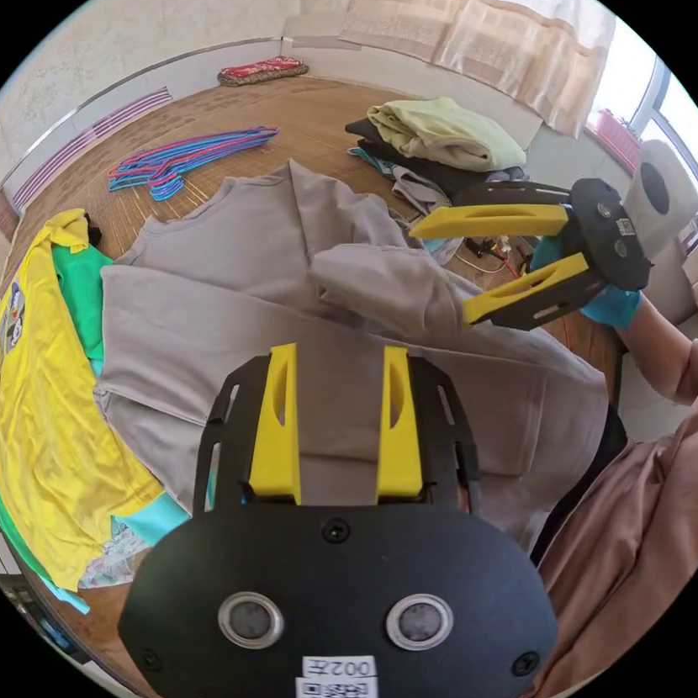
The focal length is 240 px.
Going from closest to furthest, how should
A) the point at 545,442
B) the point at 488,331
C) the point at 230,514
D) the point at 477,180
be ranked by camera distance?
the point at 230,514
the point at 545,442
the point at 488,331
the point at 477,180

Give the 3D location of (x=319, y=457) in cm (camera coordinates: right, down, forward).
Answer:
(-2.7, 10.1, 20.8)

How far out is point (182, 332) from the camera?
23.4 cm

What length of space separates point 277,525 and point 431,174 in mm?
519

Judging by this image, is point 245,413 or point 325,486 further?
point 325,486

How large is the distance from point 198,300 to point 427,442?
0.955 ft

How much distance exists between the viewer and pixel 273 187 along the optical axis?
37.0 cm

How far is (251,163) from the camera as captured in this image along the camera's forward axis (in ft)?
1.383

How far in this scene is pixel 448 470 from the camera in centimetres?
6.4

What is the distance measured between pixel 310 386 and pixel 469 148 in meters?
0.432

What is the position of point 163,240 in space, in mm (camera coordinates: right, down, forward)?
(-299, -174, 289)

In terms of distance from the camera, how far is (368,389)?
0.232 metres

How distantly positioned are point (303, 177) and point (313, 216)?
0.135m

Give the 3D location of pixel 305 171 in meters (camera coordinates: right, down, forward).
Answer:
(-0.086, -0.355, 0.394)

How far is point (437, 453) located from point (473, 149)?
0.440 metres

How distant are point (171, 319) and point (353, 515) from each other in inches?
11.48

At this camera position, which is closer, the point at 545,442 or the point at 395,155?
the point at 545,442

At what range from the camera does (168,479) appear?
6.76 inches

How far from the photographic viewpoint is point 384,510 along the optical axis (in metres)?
0.050

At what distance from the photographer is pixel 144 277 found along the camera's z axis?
9.61 inches

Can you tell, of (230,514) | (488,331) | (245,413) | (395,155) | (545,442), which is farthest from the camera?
(395,155)

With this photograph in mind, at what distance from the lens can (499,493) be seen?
0.177m
